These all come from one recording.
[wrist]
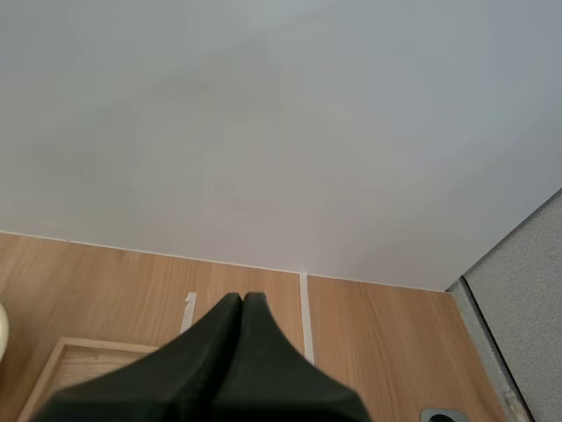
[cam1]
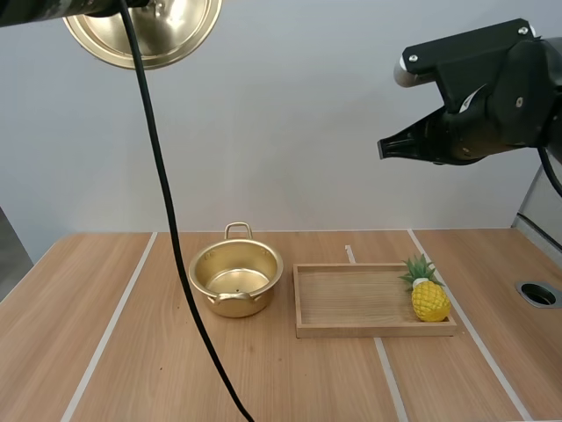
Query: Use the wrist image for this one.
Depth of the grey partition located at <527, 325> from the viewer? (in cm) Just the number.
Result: 44.5
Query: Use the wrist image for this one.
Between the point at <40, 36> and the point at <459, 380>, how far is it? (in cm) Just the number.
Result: 62.0
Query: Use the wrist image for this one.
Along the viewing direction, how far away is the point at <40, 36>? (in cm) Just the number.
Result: 28.1
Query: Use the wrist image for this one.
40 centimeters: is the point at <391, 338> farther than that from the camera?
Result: Yes.
